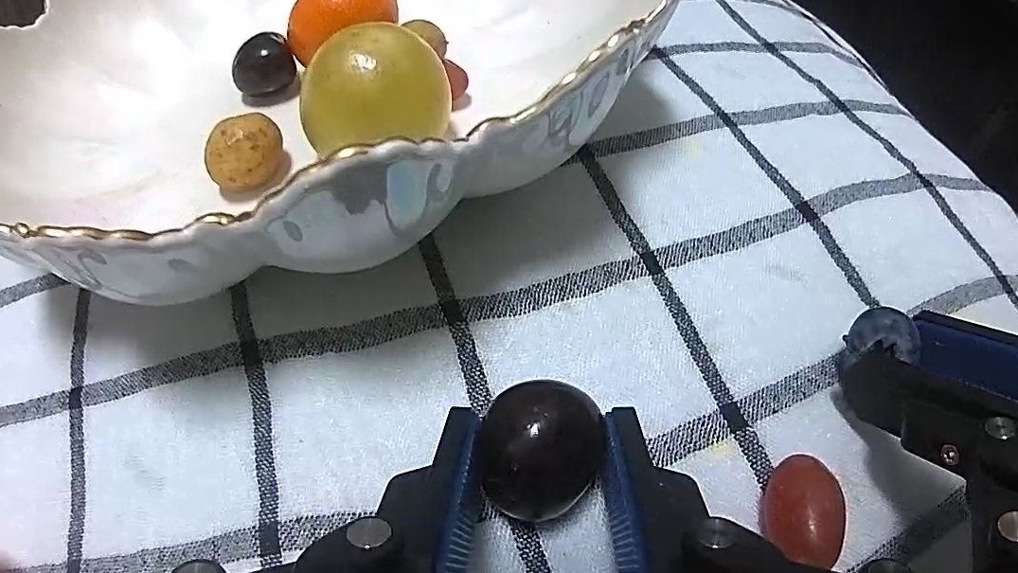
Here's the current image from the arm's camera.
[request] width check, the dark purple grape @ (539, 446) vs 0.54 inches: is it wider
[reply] Yep.
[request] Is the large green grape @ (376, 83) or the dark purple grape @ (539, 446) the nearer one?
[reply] dark purple grape
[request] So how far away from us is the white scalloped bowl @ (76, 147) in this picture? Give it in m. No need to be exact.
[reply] 0.17
